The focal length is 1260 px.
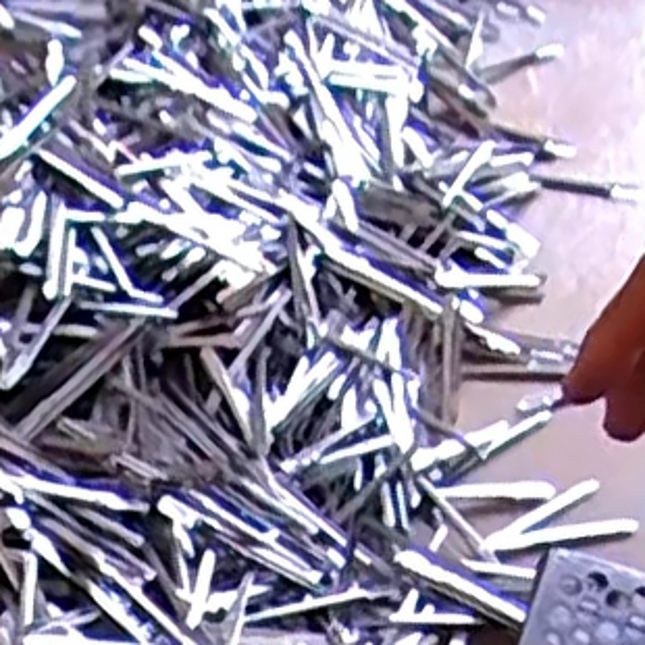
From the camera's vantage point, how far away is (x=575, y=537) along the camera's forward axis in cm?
53.5

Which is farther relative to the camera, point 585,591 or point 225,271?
point 225,271

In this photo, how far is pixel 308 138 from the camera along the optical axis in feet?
2.092

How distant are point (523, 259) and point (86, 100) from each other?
0.740ft

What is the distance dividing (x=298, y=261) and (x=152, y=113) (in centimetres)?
10.1

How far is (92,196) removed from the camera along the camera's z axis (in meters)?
0.529

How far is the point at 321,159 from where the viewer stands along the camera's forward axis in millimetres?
632

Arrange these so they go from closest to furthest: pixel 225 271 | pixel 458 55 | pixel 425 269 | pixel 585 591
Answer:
1. pixel 585 591
2. pixel 225 271
3. pixel 425 269
4. pixel 458 55

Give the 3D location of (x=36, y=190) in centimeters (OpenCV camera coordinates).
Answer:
(-11.8, -5.4, 52.9)

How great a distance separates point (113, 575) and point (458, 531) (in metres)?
0.155

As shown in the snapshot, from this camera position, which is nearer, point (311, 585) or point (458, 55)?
point (311, 585)

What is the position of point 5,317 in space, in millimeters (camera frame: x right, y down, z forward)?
(-122, -2, 494)

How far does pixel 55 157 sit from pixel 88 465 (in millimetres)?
140

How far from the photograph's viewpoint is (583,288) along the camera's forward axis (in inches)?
24.88

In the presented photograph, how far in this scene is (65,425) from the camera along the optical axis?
0.480m

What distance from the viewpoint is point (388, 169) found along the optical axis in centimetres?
65.0

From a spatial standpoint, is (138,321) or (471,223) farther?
(471,223)

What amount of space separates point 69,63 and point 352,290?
0.168 m

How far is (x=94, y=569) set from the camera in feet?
1.467

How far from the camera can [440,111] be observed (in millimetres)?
712

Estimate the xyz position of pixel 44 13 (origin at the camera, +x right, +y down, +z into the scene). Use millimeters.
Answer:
(-134, -149, 622)

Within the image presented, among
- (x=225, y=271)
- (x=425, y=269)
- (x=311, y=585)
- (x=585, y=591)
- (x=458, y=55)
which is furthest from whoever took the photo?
(x=458, y=55)

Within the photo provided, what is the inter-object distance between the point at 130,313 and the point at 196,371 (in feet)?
0.159
